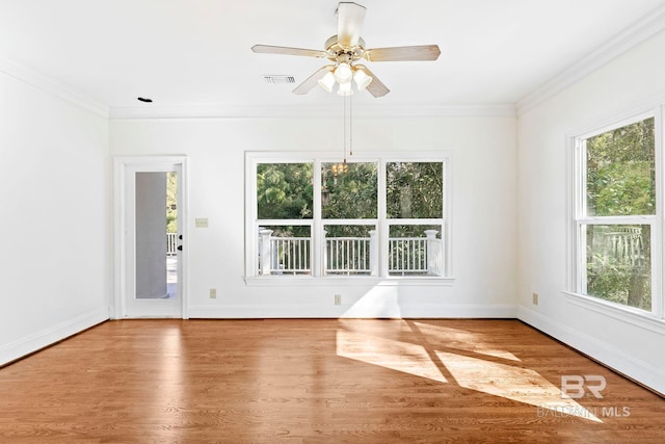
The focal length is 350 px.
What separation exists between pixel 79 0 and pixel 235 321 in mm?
3397

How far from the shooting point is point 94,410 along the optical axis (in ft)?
7.54

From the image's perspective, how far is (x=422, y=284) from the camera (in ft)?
14.6

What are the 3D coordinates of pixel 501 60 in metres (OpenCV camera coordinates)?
(1.53, -1.46, 3.19)

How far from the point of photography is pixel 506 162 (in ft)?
14.5

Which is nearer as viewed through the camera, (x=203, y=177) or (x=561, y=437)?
(x=561, y=437)

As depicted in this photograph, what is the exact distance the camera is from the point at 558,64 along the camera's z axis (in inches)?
129

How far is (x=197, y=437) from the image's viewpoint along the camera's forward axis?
2010mm

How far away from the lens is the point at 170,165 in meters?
4.52

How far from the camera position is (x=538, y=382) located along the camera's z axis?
8.71ft

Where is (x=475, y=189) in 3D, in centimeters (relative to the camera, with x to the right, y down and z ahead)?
(180, -41, 444)

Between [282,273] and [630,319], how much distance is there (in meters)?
3.48

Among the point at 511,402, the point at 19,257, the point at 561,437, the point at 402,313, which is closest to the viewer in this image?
the point at 561,437

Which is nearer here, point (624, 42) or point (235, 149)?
point (624, 42)

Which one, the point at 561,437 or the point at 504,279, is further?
the point at 504,279

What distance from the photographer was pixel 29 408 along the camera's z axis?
2.33 meters

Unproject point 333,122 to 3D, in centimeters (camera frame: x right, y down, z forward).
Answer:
(1, -126, 446)

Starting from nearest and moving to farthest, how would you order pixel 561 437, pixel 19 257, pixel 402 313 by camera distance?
pixel 561 437
pixel 19 257
pixel 402 313

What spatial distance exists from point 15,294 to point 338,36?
355 cm

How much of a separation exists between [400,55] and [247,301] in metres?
3.39

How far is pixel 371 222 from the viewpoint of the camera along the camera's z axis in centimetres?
450

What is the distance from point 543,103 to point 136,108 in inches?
190

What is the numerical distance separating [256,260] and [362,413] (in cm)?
266
